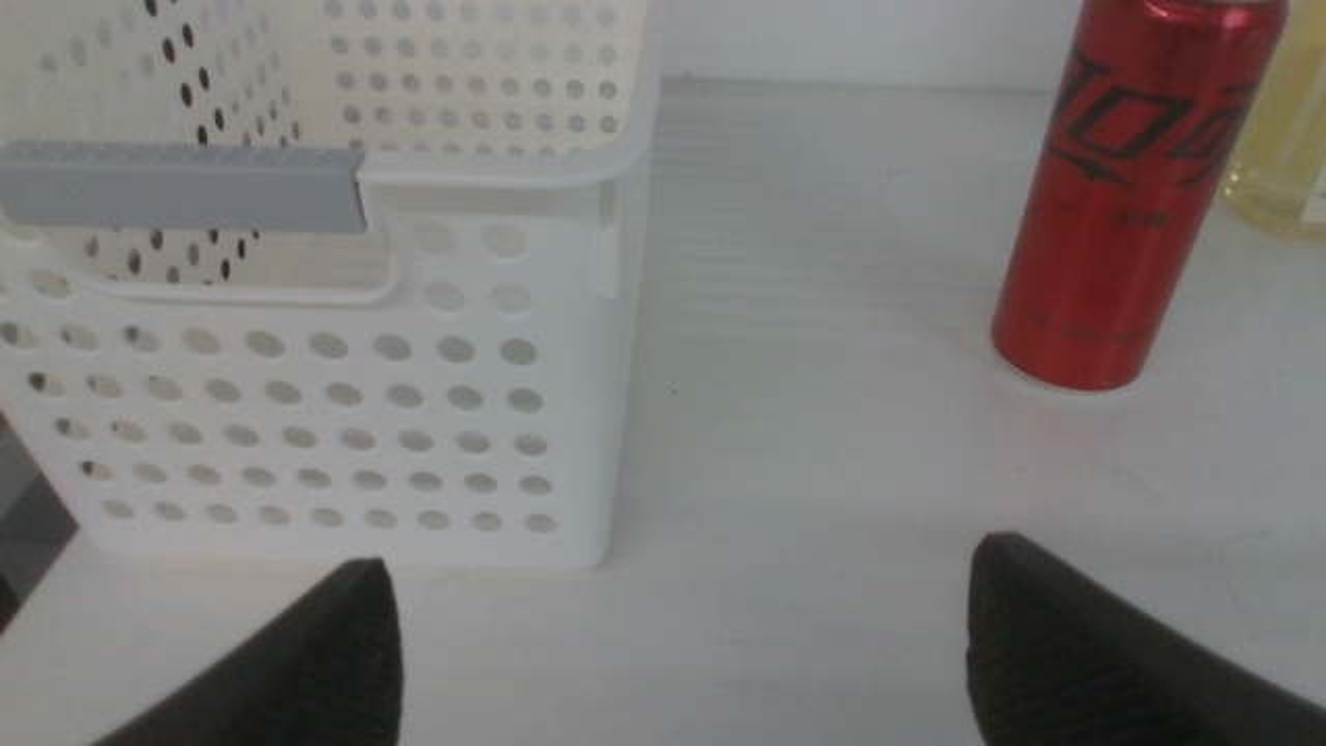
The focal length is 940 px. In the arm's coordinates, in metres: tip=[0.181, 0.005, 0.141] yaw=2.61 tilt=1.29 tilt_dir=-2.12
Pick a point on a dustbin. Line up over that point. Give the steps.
Dustbin: pixel (355, 311)
Spot straight below the gripper: below the picture
Error right in the picture ~ -0.072 m
Error up in the picture ~ 0.100 m
Picture right, in the arm's axes = (cos(yaw), sin(yaw)) = (cos(2.61), sin(2.61)) = (-0.862, 0.507)
Picture up, in the arm's axes = (-sin(yaw), cos(yaw)) = (-0.507, -0.862)
Move = error right * picture right + error up * picture up = -0.072 * (-0.862, 0.507) + 0.100 * (-0.507, -0.862) = (0.011, -0.123) m
New position = tip + move = (0.181, 0.005) + (0.011, -0.123) = (0.192, -0.118) m
Distance to move = sqrt(0.011**2 + (-0.123)**2) = 0.123 m
Lined up before moving (within 0.02 m)? 0.123 >= 0.02, so no
